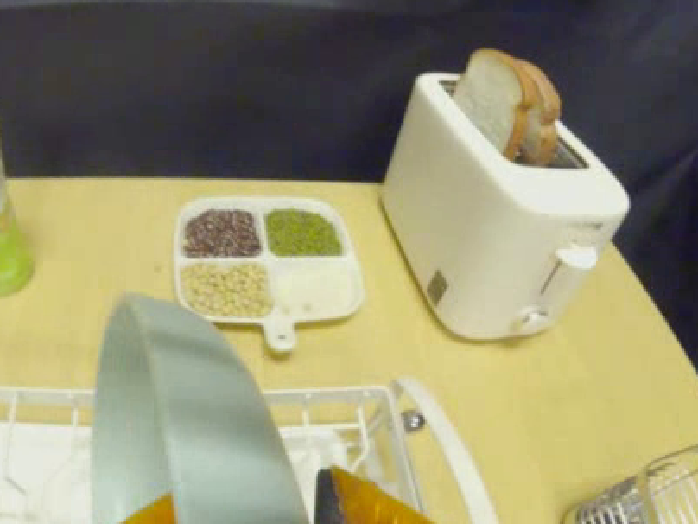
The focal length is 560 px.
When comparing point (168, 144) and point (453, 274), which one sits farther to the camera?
point (168, 144)

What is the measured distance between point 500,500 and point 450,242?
0.241 m

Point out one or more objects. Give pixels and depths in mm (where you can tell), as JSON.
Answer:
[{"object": "wooden table", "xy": [541, 403], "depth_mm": 444}, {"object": "grey plate", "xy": [196, 436]}]

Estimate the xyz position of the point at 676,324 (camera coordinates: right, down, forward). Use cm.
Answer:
(63.3, 13.4, 92.7)

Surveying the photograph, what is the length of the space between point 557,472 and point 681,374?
225 mm

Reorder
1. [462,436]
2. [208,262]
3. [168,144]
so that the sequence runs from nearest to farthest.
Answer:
[462,436] < [208,262] < [168,144]

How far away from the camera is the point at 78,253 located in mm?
486

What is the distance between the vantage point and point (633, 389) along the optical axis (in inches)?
18.69

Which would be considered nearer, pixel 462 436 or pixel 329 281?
pixel 462 436

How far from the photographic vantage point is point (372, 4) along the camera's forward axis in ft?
1.845

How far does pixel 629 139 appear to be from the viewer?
80.7 cm

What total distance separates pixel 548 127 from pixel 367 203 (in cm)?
26.8

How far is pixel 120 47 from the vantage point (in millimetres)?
520

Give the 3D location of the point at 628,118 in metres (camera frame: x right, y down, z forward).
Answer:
(0.448, -0.255, 0.774)

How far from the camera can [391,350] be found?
467 mm

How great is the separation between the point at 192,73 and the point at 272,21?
4.37 inches

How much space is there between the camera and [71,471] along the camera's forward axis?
0.982 ft

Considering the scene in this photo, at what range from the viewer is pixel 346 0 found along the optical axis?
1.810 feet
